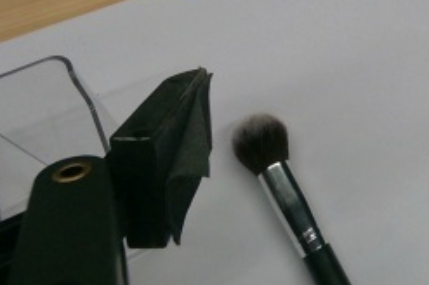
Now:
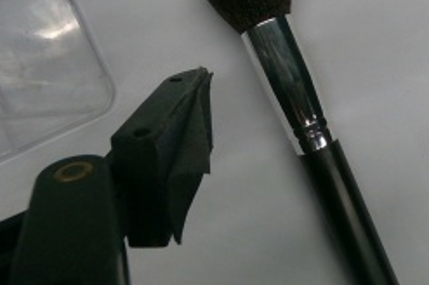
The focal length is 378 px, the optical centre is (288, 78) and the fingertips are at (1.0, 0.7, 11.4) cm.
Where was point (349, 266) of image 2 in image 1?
out of view
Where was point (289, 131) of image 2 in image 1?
[294, 239]
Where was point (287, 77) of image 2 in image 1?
[290, 199]
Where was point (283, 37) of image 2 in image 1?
[285, 174]
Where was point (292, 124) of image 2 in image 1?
[296, 233]
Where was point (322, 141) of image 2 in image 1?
[318, 244]
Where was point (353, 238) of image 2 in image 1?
out of view
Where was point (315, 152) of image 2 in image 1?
[314, 252]
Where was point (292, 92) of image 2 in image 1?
[294, 208]
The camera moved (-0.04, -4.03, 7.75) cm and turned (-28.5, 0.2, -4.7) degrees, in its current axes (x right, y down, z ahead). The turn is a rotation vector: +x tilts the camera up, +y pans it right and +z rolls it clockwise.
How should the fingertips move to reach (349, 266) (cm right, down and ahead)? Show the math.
Match in image 1: out of view, so can't triangulate
Estimated depth ≈ 14.4 cm
Right of the camera = (x − centre x) × depth / focal length = (349 − 288) × 14.4 / 378 = 2.3 cm
Down from the camera = (y − centre y) × depth / focal length = (266 − 78) × 14.4 / 378 = 7.2 cm
Offset = (right, down, depth) − fingertips = (2.3, 7.2, 14.4) − (1.0, 0.7, 11.4) = (1.3, 6.5, 3.0) cm
Between the fingers? no
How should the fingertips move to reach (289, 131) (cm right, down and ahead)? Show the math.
Match in image 1: (294, 239)
Lens distortion: small
With the camera's turn undone = (294, 239) rotated by (28.5, -0.2, 4.7) degrees = (288, 42)
Parallax in y = 42 − 131 = -89 px
Pixels from centre = 42 − 78 = -36 px
Depth = (focal length × move down − pixels from centre × move ahead) / parallax = (378 × (-4.03) − (-36) × 7.75) / (-89) = (-1523.34 − (-279)) / (-89) = -1244.34 / (-89) = 14.0 cm
Right of the camera = (x − centre x) × depth / focal length = (289 − 288) × 14.0 / 378 = 0.0 cm
Down from the camera = (y − centre y) × depth / focal length = (131 − 78) × 14.0 / 378 = 2.0 cm
Offset = (right, down, depth) − fingertips = (0.0, 2.0, 14.0) − (1.0, 0.7, 11.4) = (-1.0, 1.3, 2.6) cm
Between the fingers? no
